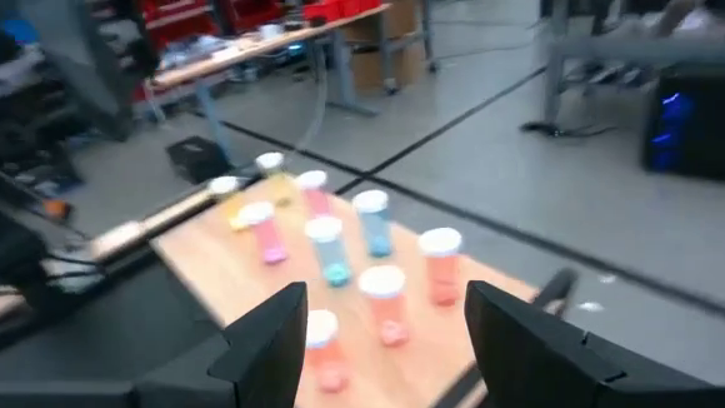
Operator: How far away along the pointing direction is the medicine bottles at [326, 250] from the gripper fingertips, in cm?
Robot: Approx. 22 cm
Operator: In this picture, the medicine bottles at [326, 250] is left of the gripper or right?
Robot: Left
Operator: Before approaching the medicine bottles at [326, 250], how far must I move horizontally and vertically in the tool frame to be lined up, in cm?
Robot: 3 cm left / 8 cm down
